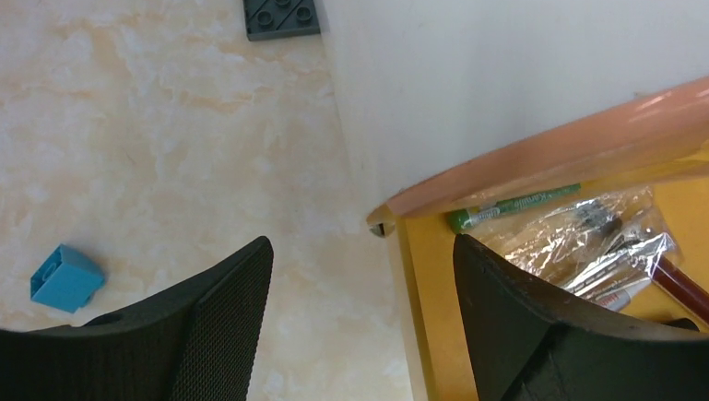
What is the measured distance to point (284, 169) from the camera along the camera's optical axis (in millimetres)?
317

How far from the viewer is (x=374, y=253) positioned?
0.31 m

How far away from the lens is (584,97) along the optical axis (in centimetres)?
8.4

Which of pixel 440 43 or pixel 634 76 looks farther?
pixel 440 43

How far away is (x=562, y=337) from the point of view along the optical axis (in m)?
0.07

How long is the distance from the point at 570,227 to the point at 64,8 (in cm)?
41.6

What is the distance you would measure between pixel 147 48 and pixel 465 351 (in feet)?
1.09

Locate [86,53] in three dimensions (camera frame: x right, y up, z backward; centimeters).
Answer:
(-22.1, 12.1, -32.7)

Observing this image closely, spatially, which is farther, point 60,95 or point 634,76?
point 60,95

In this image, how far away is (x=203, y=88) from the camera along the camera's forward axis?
32.5 cm

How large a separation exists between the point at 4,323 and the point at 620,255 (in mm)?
406

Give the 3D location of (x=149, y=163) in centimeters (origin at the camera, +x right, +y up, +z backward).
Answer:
(-16.1, 2.9, -31.5)

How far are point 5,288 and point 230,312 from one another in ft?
0.99

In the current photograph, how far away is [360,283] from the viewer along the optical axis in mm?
306

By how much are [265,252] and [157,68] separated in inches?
10.28

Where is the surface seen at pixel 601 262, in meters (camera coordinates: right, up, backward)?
(0.126, -0.031, -0.199)

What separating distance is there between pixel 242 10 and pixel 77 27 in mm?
137

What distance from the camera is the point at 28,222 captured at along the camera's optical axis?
30.6 cm

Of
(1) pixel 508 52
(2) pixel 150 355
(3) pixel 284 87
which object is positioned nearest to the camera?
(2) pixel 150 355

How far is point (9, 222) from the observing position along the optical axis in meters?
0.31

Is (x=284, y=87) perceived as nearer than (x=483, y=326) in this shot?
No

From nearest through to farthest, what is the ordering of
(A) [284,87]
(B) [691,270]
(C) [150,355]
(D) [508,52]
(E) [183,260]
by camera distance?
(C) [150,355] → (D) [508,52] → (B) [691,270] → (E) [183,260] → (A) [284,87]

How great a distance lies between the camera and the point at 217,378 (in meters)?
0.09
